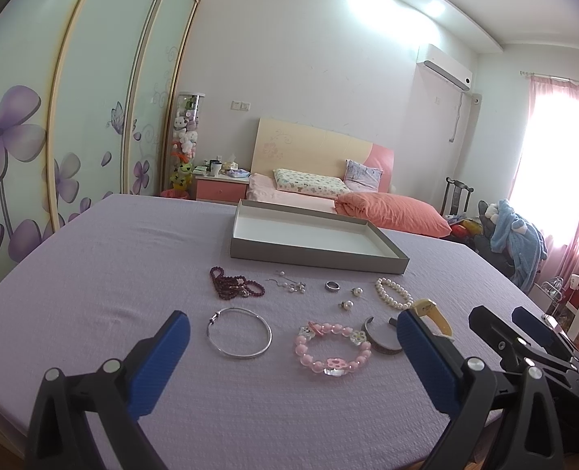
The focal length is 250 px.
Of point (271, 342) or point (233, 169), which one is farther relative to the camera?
point (233, 169)

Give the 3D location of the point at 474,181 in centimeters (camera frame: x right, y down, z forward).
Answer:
(230.4, -69.9, 244.2)

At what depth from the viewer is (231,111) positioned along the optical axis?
6.951ft

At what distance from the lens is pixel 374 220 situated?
1.366 m

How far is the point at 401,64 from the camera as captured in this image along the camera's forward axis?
2.118m

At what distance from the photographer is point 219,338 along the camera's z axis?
0.235 meters

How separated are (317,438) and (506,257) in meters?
2.187

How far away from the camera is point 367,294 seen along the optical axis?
0.366 m

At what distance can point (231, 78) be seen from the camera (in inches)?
78.00

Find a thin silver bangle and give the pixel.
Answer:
(239, 338)

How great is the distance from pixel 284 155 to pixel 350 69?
3.827ft

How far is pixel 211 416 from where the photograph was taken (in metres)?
0.154

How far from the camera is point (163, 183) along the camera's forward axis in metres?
2.203

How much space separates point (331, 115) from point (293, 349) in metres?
2.467

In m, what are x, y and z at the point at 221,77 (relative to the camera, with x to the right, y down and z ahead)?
(-0.647, -1.494, 1.956)

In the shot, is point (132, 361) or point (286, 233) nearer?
point (132, 361)

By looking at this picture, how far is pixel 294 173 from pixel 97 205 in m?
1.941

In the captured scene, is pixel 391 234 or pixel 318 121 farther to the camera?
pixel 318 121
